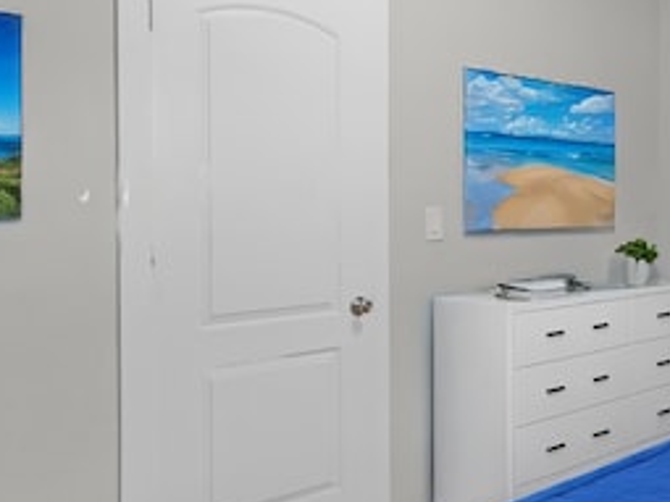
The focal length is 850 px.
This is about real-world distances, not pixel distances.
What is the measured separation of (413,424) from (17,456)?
4.59 feet

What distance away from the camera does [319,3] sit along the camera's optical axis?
281cm

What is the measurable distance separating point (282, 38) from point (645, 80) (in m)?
2.23

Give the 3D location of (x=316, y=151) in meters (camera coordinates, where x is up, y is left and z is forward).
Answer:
(0.33, 0.05, 2.84)

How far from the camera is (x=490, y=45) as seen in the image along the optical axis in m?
3.37

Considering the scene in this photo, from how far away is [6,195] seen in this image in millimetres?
2214

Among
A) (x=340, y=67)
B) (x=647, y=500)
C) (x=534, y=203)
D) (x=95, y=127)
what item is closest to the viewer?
(x=647, y=500)

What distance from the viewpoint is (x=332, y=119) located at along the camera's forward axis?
287cm

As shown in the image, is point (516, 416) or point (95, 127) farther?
point (516, 416)

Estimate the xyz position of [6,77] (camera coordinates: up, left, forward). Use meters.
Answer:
(0.43, 0.78, 2.19)

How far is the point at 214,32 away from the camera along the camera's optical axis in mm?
2574

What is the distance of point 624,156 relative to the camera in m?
4.00

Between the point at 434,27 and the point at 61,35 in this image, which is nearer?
the point at 61,35

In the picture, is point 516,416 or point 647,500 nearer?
point 647,500

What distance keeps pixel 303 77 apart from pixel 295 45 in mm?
103

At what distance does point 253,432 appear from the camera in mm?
2734

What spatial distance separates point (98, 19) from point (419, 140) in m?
1.24

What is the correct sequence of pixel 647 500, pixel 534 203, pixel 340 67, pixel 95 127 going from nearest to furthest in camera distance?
pixel 647 500
pixel 95 127
pixel 340 67
pixel 534 203

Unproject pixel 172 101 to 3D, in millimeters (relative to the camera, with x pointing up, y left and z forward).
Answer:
(431, 450, 2502)

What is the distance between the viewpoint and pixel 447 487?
318 cm

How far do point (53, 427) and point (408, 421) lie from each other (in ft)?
4.24

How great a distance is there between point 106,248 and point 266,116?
0.64m

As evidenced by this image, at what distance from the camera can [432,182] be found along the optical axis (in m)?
3.20
